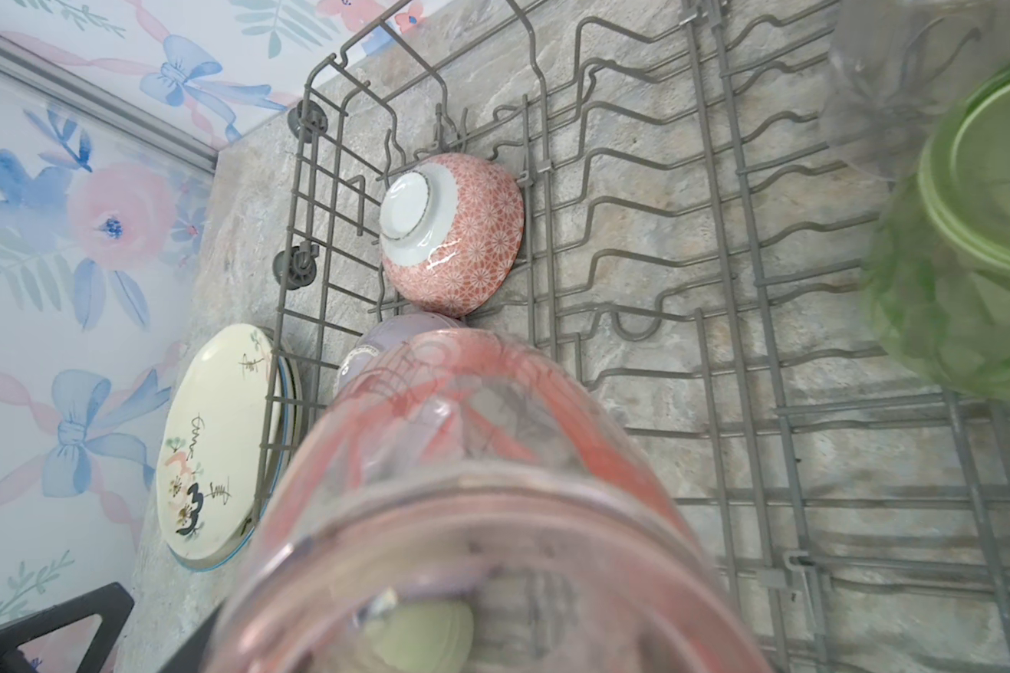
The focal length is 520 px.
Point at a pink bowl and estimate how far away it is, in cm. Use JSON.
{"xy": [452, 209], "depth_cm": 33.0}
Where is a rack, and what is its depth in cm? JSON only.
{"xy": [953, 547], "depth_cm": 19.4}
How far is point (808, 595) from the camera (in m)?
0.216
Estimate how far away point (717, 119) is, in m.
0.292
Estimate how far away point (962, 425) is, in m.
0.199
